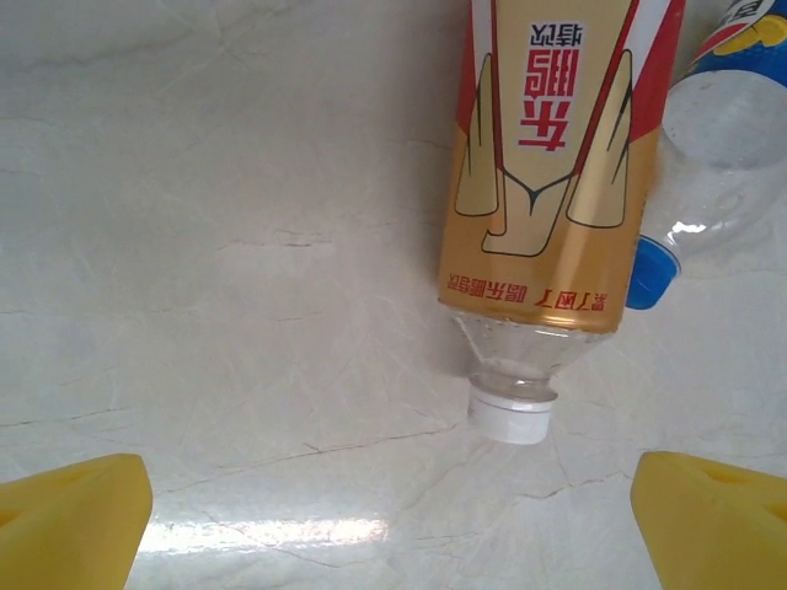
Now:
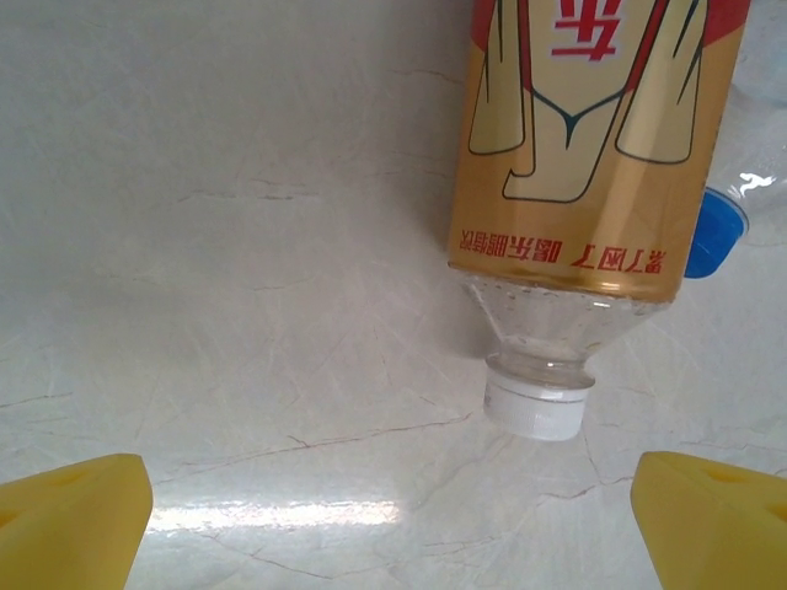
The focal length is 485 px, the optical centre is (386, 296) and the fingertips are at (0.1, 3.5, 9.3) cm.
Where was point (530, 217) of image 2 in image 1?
[502, 267]
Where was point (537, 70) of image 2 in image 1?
[508, 155]
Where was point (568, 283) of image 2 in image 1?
[533, 318]
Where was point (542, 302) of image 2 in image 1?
[513, 333]
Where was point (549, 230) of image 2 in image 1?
[517, 277]
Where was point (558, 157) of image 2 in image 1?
[524, 222]
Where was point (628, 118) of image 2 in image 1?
[576, 195]
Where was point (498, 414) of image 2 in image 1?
[480, 424]
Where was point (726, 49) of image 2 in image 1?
[646, 144]
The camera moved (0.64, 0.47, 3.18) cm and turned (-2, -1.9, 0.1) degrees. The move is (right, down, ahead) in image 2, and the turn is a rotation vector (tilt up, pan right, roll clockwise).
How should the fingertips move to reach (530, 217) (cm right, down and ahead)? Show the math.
In image 1: (502, 267)
Lens distortion: small
Without the rotation = (502, 267) rotated by (2, 1.9, -0.1) degrees = (519, 249)
Disparity in y = 249 - 217 = 32 px
Pixels from centre = 249 - 296 = -47 px
Depth = (focal length * move down - pixels from centre * move ahead) / disparity = (485 * 0.47 - (-47) * 3.18) / 32 = (227.95 - (-149.46)) / 32 = 377.41 / 32 = 11.8 cm
Right of the camera = (x - centre x) * depth / focal length = (530 - 386) * 11.8 / 485 = 3.5 cm
Down from the camera = (y - centre y) * depth / focal length = (217 - 296) * 11.8 / 485 = -1.9 cm
From the fingertips = (right, down, depth) - fingertips = (3.5, -1.9, 11.8) - (0.1, 3.5, 9.3) = (3.4, -5.4, 2.5) cm
Would the fingertips close on that exact spot? no
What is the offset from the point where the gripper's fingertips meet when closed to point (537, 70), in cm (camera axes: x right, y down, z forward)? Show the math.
In image 1: (508, 155)
Lens distortion: small
Without the rotation = (508, 155) rotated by (2, 1.9, -0.1) degrees = (526, 135)
Disparity in y = 135 - 70 = 65 px
Pixels from centre = 135 - 296 = -161 px
Depth = (focal length * move down - pixels from centre * move ahead) / disparity = (485 * 0.47 - (-161) * 3.18) / 65 = (227.95 - (-511.98)) / 65 = 739.93 / 65 = 11.4 cm
Right of the camera = (x - centre x) * depth / focal length = (537 - 386) * 11.4 / 485 = 3.5 cm
Down from the camera = (y - centre y) * depth / focal length = (70 - 296) * 11.4 / 485 = -5.3 cm
From the fingertips = (right, down, depth) - fingertips = (3.5, -5.3, 11.4) - (0.1, 3.5, 9.3) = (3.4, -8.8, 2.1) cm
Would the fingertips close on that exact spot? no
